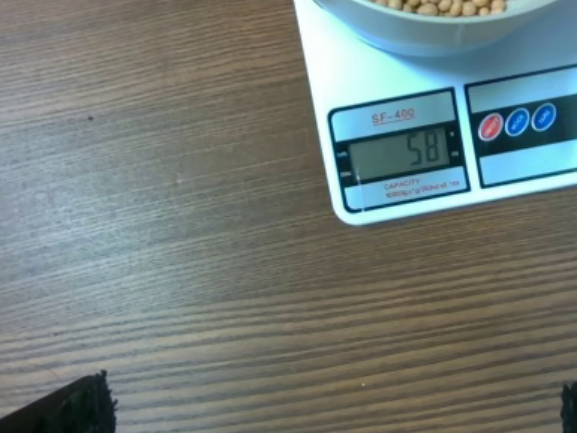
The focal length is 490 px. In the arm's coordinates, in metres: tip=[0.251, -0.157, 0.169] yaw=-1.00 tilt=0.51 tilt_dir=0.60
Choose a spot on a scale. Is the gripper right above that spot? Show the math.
Scale: at (471, 129)
Where the gripper would land: (354, 313)
Gap right in the picture ≈ 0.061 m
Gap up in the picture ≈ 0.099 m
Picture right, in the arm's axes = (cos(yaw), sin(yaw)) = (cos(-1.00), sin(-1.00)) = (0.540, -0.841)
Picture up, in the arm's axes = (-sin(yaw), cos(yaw)) = (0.841, 0.540)
Move = gap right × picture right + gap up × picture up = 0.061 × (0.540, -0.841) + 0.099 × (0.841, 0.540) = (0.116, 0.002) m
New position = tip + move = (0.251, -0.157) + (0.116, 0.002) = (0.367, -0.155) m
Distance to move = √(0.116² + 0.002²) = 0.116 m
Lined up (within 0.02 m)? 0.116 ≥ 0.02, so no
